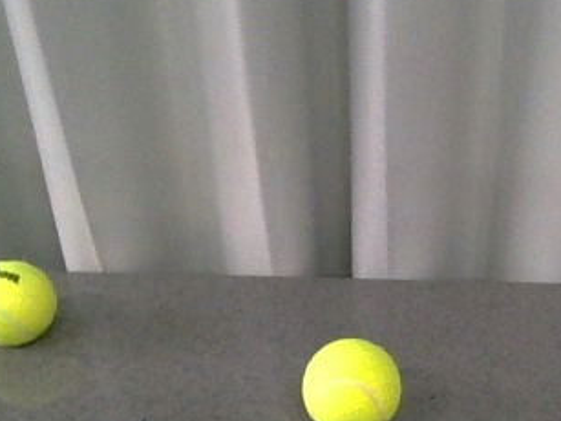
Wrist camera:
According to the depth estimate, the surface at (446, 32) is 60.6 cm from the camera.
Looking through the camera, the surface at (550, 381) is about 53.4 cm away.
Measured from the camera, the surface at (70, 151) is 67.7 cm away.
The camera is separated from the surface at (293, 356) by 59.1 cm.
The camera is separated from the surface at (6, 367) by 60.6 cm.
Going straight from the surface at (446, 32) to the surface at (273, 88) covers 15.2 cm.
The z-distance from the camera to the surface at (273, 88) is 63.7 cm.
